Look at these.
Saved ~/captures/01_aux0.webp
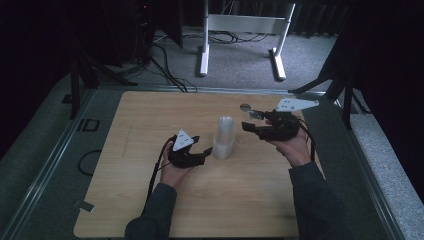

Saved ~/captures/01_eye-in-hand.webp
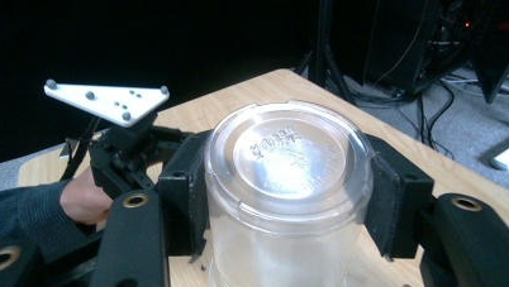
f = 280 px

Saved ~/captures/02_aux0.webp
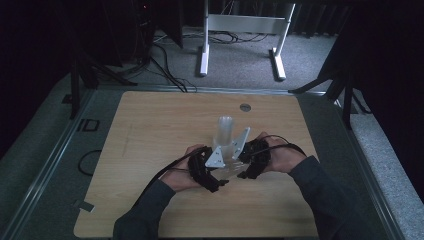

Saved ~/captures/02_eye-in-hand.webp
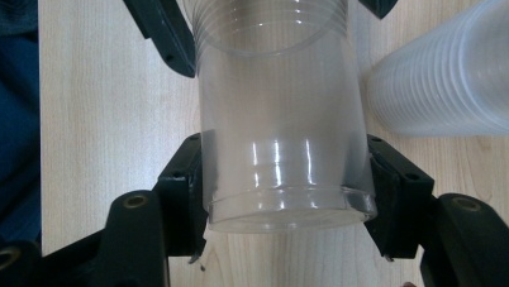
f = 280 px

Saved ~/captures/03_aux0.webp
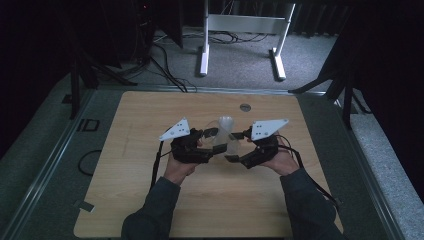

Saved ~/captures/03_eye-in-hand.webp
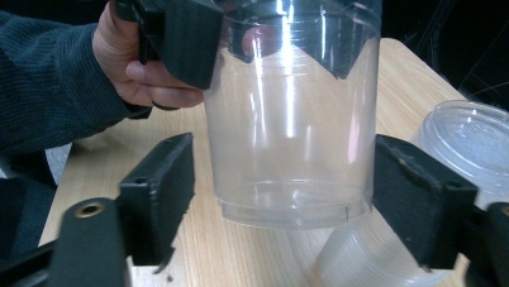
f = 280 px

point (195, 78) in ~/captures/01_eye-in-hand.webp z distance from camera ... 1.26 meters
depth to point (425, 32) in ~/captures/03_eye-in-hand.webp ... 1.27 meters
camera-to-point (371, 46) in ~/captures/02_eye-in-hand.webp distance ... 0.22 meters
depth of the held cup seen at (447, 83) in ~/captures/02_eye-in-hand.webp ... 0.14 meters
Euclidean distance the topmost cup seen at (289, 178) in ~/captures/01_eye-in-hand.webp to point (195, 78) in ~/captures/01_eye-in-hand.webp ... 1.25 meters
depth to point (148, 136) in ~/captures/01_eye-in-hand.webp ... 0.28 meters
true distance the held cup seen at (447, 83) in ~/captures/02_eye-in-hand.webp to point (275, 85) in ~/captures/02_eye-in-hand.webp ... 0.11 meters
